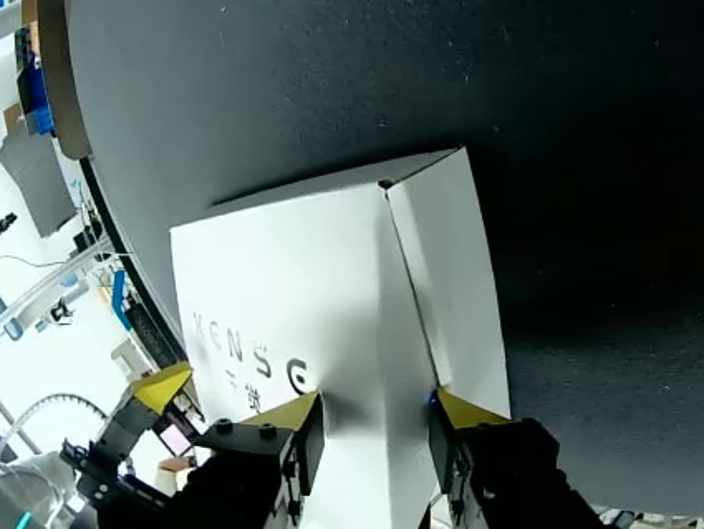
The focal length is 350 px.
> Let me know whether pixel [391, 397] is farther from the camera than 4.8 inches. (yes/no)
No
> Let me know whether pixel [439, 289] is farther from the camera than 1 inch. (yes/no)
Yes
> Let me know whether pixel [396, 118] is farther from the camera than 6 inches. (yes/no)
No
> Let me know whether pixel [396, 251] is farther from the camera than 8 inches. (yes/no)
No
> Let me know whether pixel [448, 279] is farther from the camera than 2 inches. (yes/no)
Yes
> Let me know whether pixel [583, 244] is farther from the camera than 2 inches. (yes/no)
Yes
